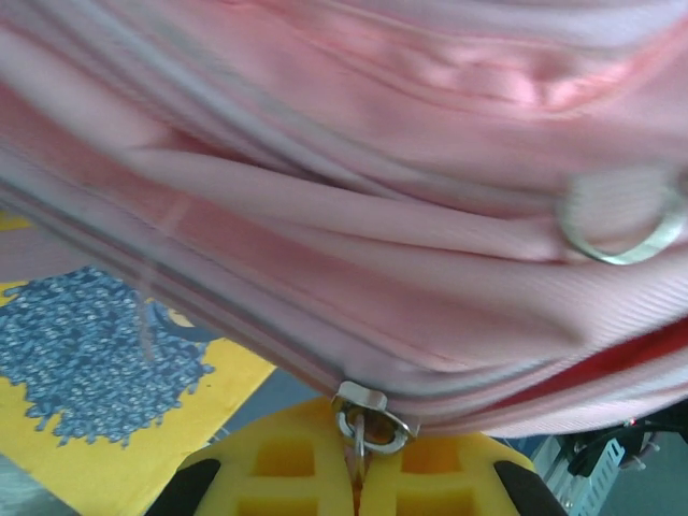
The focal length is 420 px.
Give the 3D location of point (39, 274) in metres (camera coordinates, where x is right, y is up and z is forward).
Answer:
(-0.136, -0.007, 0.182)

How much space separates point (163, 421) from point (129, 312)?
2.23 inches

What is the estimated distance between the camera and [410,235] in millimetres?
68

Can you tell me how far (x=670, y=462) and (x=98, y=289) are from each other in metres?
0.627

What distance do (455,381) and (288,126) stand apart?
0.167ft

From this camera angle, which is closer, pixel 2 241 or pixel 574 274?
pixel 574 274

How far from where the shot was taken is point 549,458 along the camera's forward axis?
38.3cm

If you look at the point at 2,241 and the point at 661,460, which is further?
the point at 661,460

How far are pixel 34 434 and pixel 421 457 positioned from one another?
0.186 metres

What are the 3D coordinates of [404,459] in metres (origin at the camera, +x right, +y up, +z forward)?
(0.009, -0.032, 0.067)

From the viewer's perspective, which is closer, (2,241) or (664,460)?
(2,241)

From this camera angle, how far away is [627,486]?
44.8cm

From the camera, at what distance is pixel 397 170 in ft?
0.226

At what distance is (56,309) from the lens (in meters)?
0.185

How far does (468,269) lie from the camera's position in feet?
0.223

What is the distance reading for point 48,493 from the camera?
0.627ft

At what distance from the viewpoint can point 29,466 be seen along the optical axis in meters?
0.176

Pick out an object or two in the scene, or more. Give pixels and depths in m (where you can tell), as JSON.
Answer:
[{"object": "bag", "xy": [409, 161]}, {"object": "yellow book", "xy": [108, 376], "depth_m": 0.194}]
